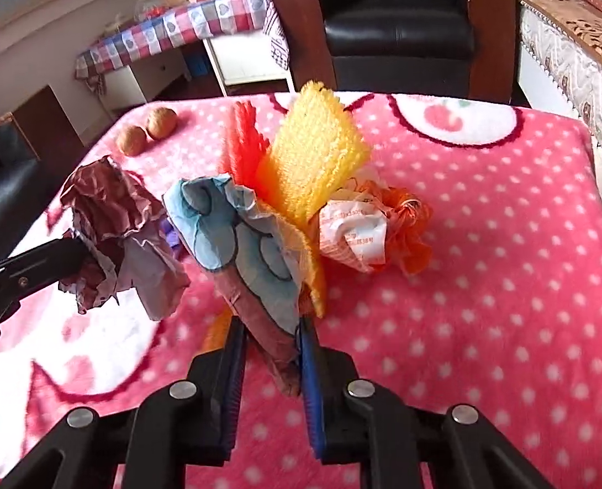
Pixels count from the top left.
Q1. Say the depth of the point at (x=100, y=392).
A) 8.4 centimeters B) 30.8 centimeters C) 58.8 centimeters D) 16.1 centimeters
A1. D

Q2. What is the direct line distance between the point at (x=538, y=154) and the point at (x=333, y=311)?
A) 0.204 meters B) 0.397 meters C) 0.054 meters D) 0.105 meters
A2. A

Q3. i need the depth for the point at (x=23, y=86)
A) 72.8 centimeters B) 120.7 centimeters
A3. B

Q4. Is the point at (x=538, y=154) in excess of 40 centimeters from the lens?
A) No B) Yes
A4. A

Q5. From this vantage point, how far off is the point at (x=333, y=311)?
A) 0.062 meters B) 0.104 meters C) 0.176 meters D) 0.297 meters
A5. C

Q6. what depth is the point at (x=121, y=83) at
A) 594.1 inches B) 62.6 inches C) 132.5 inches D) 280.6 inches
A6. B

